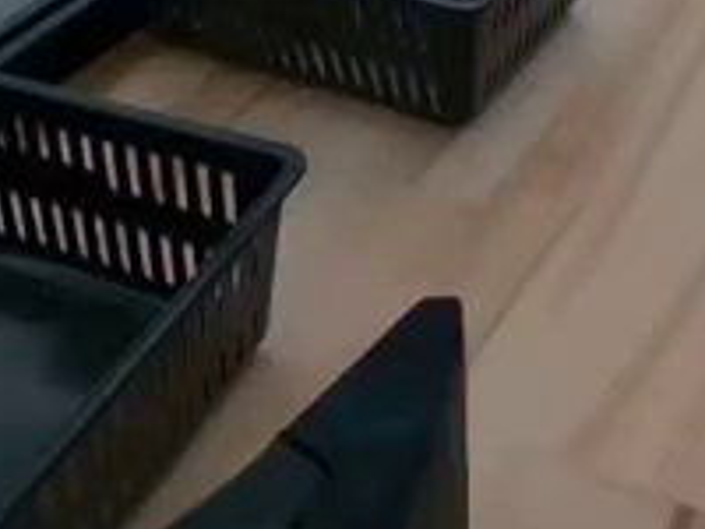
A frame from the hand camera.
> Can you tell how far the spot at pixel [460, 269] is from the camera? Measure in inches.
12.0
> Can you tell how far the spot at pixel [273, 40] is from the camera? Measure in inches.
14.3
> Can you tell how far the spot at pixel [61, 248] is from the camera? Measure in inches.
12.5
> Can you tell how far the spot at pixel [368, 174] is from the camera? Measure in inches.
13.3
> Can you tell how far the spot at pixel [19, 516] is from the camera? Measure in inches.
8.5
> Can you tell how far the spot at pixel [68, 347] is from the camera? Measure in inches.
12.0
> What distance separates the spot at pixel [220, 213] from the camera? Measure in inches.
11.1
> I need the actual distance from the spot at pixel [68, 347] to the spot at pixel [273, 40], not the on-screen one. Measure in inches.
4.6
